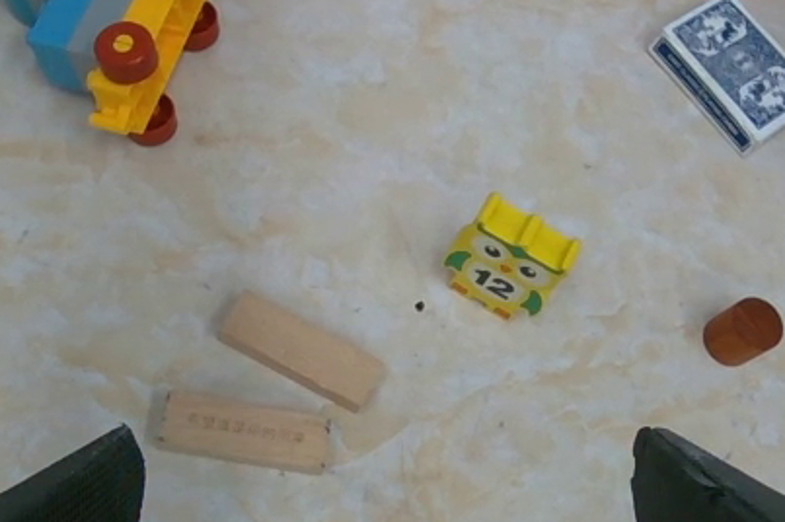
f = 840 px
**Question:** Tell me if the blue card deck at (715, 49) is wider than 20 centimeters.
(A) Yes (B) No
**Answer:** (B)

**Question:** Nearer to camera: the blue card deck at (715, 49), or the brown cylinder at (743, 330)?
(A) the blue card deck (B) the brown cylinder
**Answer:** (B)

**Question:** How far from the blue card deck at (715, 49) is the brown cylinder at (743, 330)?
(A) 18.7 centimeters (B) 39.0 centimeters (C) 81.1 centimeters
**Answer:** (A)

